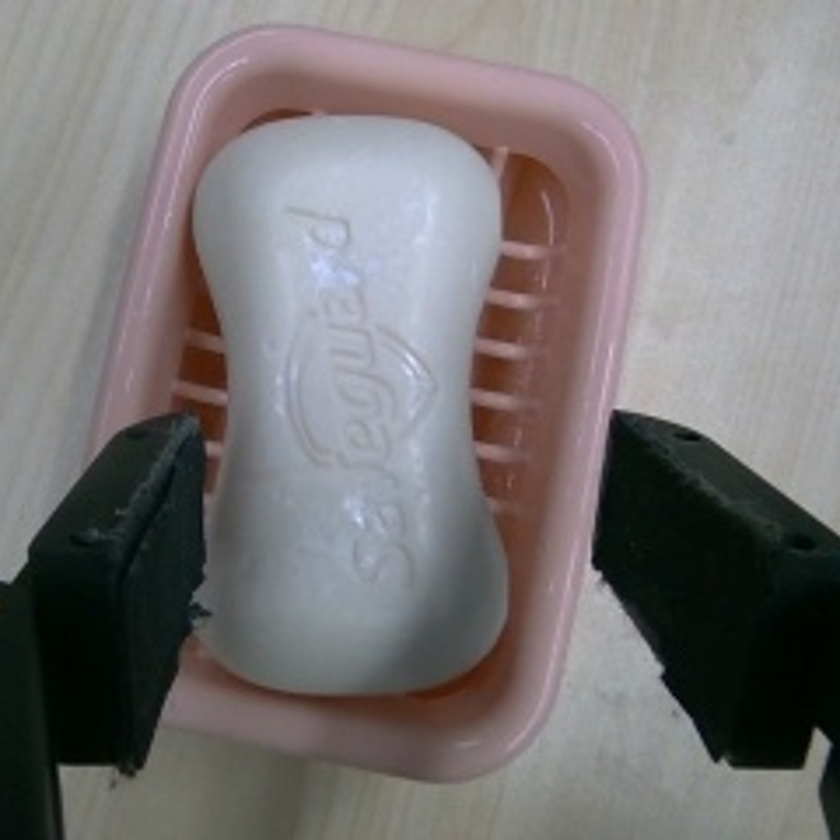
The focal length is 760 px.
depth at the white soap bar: 11.2 cm.
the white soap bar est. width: 3.7 cm.
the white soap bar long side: 9.0 cm.
